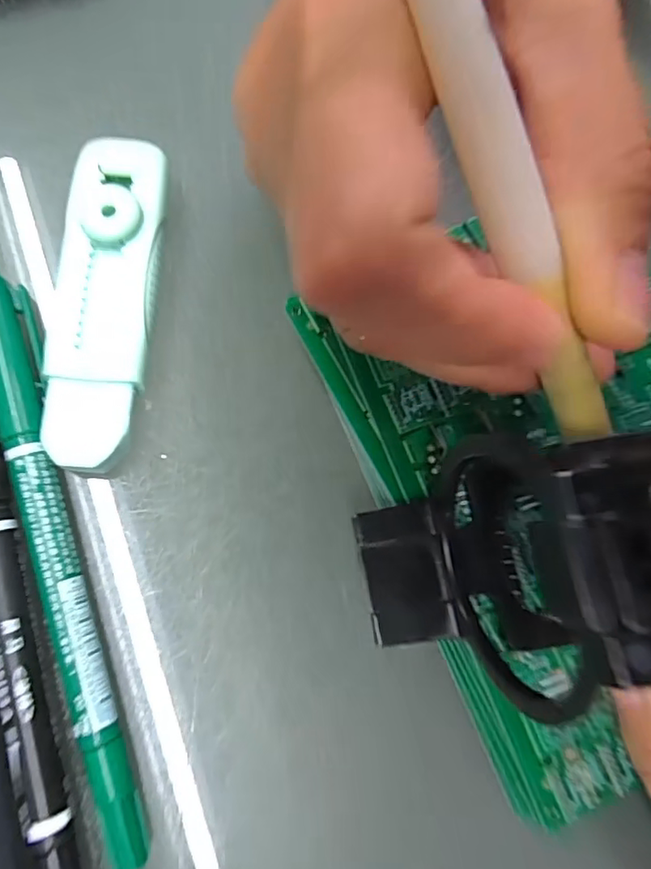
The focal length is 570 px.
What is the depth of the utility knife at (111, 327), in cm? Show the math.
Edge pixels: (126, 139), (79, 475)
Actual size parallel to the image plane ≈ 8.4 cm
Apparent size = √((126 − 79)² + (475 − 139)²) = 339 px
Distance from the camera = focal length × actual size / apparent size = 570 × 8.4 / 339 = 14.1 cm
